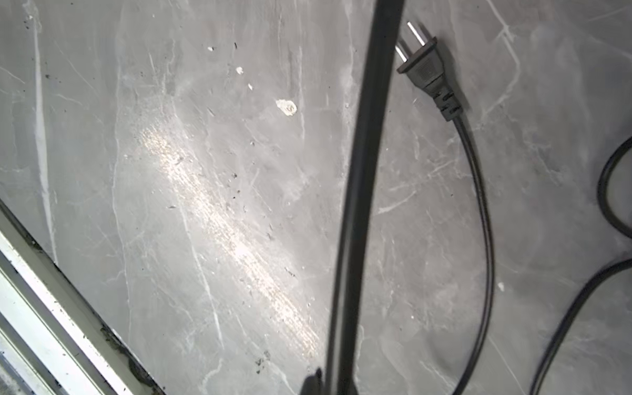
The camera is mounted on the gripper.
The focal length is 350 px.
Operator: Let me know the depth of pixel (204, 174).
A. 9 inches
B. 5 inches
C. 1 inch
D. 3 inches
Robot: A.
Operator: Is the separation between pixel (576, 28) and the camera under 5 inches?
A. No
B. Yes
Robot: A.
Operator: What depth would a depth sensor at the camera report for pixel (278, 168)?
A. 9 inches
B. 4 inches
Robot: A.
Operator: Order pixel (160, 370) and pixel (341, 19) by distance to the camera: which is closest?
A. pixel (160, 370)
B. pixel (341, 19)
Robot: B.
